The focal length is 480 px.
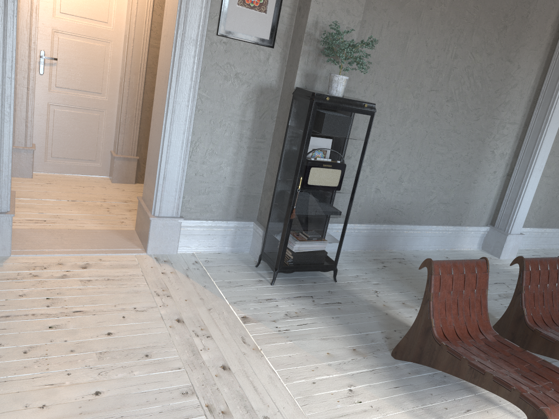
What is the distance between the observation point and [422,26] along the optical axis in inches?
168

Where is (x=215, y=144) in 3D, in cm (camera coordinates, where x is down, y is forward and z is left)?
(-50, 374, 65)

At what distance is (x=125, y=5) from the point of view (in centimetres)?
487

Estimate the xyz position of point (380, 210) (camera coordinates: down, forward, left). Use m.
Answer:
(0.01, 4.80, -0.79)

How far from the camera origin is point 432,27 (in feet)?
14.1

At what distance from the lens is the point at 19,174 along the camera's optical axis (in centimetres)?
477

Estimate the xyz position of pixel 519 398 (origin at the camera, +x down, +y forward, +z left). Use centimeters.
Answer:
(90, 231, -105)

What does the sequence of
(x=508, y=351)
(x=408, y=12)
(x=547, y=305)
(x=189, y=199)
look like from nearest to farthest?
(x=508, y=351) → (x=547, y=305) → (x=189, y=199) → (x=408, y=12)

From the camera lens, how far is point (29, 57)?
4.49 m

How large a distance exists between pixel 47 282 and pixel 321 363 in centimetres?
179

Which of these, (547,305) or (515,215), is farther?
(515,215)

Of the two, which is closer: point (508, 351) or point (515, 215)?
point (508, 351)

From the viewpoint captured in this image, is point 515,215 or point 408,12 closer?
point 408,12

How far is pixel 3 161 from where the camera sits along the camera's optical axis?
3088mm

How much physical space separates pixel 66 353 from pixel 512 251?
4788 millimetres

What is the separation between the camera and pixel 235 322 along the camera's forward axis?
3084mm

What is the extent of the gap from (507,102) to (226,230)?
3.28m

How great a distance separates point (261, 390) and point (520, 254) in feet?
14.5

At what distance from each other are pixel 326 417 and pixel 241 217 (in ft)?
6.64

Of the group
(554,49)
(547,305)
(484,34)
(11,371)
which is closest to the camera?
(11,371)

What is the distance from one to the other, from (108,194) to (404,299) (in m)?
3.05

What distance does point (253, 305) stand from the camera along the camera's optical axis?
334cm

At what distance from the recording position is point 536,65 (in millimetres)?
5115
